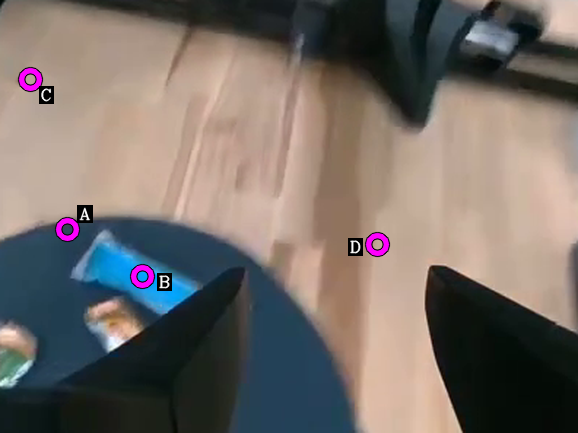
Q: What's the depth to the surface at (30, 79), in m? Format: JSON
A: {"answer_m": 0.445}
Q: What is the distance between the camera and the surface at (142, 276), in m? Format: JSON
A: {"answer_m": 0.371}
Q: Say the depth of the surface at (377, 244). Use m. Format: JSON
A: {"answer_m": 0.424}
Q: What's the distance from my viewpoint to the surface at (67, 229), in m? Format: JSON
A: {"answer_m": 0.391}
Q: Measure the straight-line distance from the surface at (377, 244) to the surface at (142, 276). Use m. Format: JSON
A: {"answer_m": 0.201}
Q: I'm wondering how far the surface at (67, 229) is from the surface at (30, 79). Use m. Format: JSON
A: {"answer_m": 0.164}
